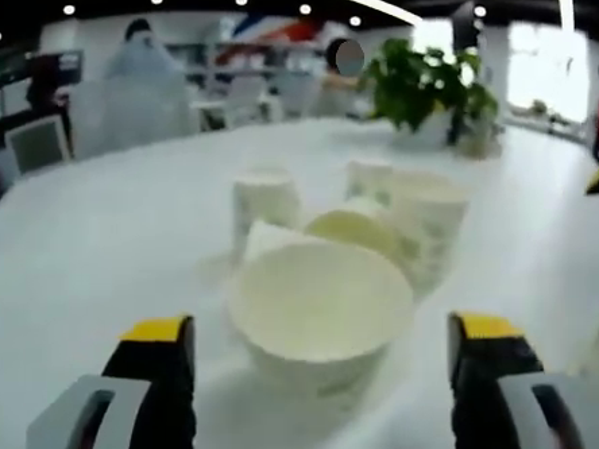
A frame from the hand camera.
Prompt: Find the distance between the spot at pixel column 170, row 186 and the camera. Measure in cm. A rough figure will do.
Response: 47 centimetres

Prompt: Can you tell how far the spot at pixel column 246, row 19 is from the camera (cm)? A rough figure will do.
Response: 431 centimetres

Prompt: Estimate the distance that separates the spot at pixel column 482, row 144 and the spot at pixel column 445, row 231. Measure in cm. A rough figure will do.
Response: 57 centimetres

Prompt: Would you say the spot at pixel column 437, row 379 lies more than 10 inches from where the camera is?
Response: no

